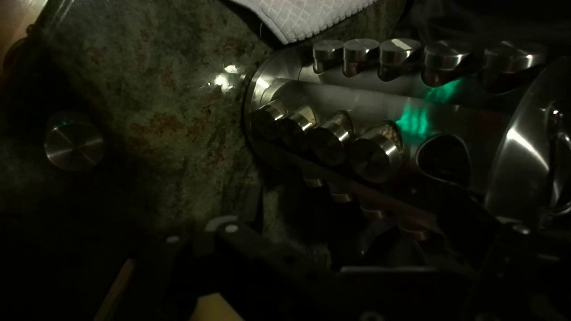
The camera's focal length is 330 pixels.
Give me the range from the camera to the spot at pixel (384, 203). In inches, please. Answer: Approx. 13.4 in
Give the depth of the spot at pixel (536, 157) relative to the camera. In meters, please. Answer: Approx. 0.244 m
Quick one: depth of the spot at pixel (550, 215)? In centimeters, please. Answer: Approx. 27.3 cm
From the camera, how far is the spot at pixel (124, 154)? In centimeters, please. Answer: Approx. 39.4 cm
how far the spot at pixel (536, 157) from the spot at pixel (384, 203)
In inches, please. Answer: Approx. 5.4 in
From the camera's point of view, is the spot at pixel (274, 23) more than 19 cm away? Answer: Yep
